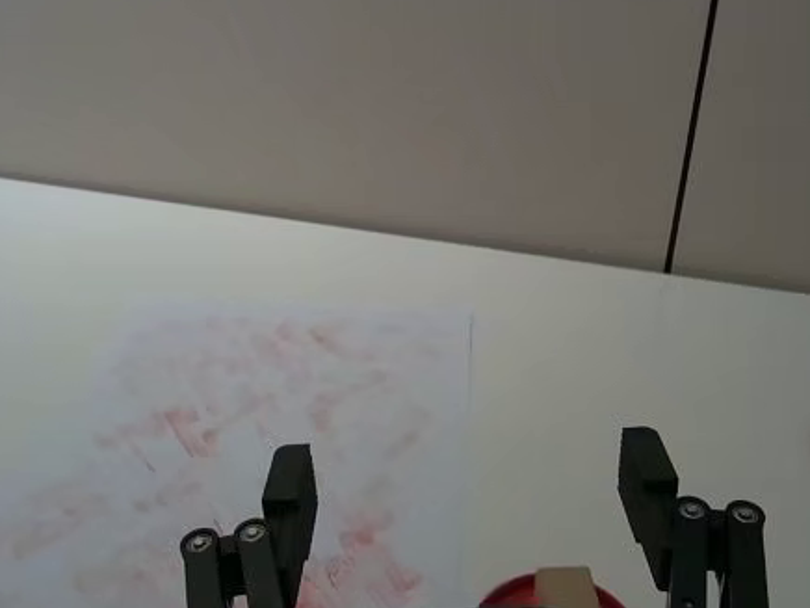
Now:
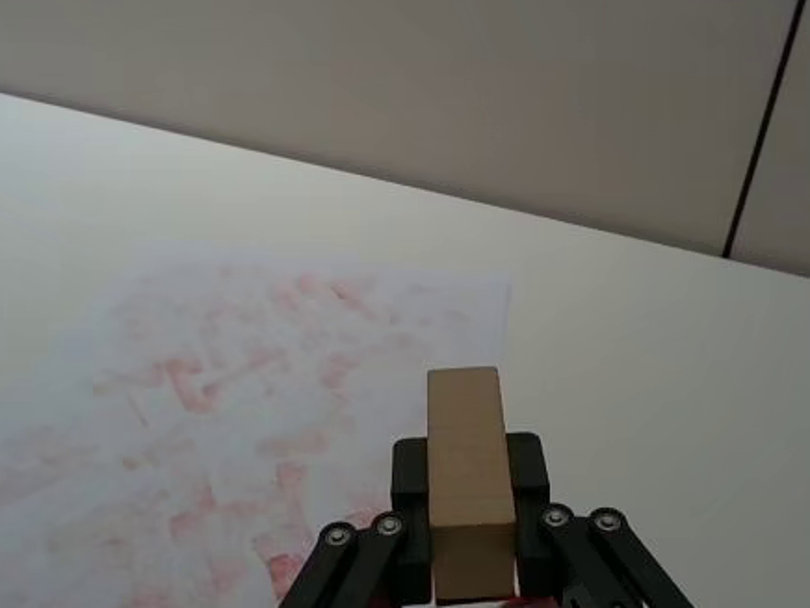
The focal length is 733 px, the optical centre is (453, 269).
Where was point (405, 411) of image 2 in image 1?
[386, 440]
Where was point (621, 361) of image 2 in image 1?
[577, 376]
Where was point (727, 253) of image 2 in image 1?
[668, 269]
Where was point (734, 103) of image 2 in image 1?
[659, 135]
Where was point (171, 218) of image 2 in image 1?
[154, 282]
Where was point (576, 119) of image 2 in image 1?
[520, 160]
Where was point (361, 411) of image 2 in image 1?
[347, 441]
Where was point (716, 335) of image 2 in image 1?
[661, 345]
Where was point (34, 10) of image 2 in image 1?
[5, 97]
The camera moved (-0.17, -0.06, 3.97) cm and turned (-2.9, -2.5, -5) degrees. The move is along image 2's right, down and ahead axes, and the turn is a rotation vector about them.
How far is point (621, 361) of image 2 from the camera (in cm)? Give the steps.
Match in image 1: (577, 376)
Lens distortion: small
Without the rotation = (577, 376) rotated by (2.9, 2.5, 5) degrees = (601, 351)
Shift in x = 601 − 621 = -20 px
Pixels from centre = 601 − 453 = 148 px
Depth = (focal length × move right − pixels from centre × move ahead) ÷ shift = (733 × (-0.17) − 148 × 3.97) ÷ (-20) = (-124.61 − 587.56) ÷ (-20) = -712.17 ÷ (-20) = 35.6 cm
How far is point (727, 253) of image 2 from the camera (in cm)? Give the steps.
Match in image 1: (668, 269)
Lens distortion: small
Without the rotation = (668, 269) rotated by (2.9, 2.5, 5) degrees = (704, 252)
Shift in x = 704 − 727 = -23 px
Pixels from centre = 704 − 453 = 251 px
Depth = (focal length × move right − pixels from centre × move ahead) ÷ shift = (733 × (-0.17) − 251 × 3.97) ÷ (-23) = (-124.61 − 996.47) ÷ (-23) = -1121.08 ÷ (-23) = 48.7 cm
